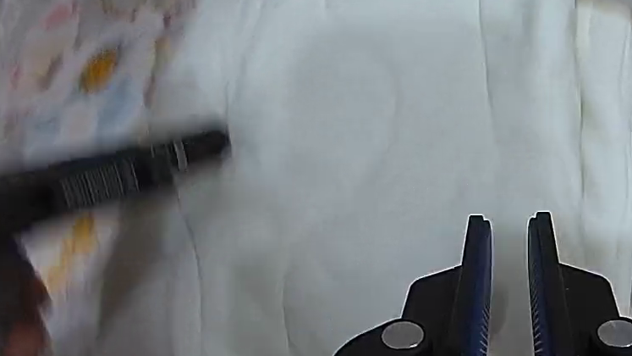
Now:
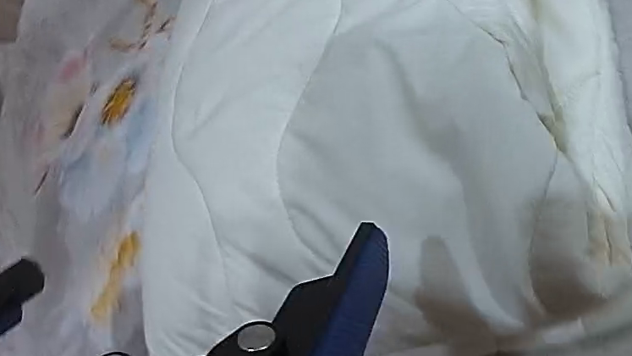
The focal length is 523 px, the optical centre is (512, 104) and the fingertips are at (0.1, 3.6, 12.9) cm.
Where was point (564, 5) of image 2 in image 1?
[591, 158]
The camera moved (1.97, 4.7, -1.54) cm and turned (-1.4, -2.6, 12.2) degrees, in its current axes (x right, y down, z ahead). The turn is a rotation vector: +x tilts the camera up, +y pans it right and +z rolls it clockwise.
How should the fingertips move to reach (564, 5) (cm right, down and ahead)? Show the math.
Same point in image 1: (591, 158)
Lens distortion: small
Corrected for the turn = (591, 158) rotated by (1.4, 2.6, -12.2) degrees = (623, 125)
Disparity in y = 125 - 5 = 120 px
Pixels from centre = 125 - 104 = 21 px
Depth = (focal length * move down - pixels from centre * move ahead) / disparity = (523 * 4.7 - 21 * (-1.54)) / 120 = (2458.1 - (-32.34)) / 120 = 2490.44 / 120 = 20.8 cm
Right of the camera = (x - centre x) * depth / focal length = (564 - 512) * 20.8 / 523 = 2.1 cm
Down from the camera = (y - centre y) * depth / focal length = (5 - 104) * 20.8 / 523 = -3.9 cm
Offset = (right, down, depth) - fingertips = (2.1, -3.9, 20.8) - (0.1, 3.6, 12.9) = (2.0, -7.5, 7.9) cm
Is that point where the fingertips would close? no
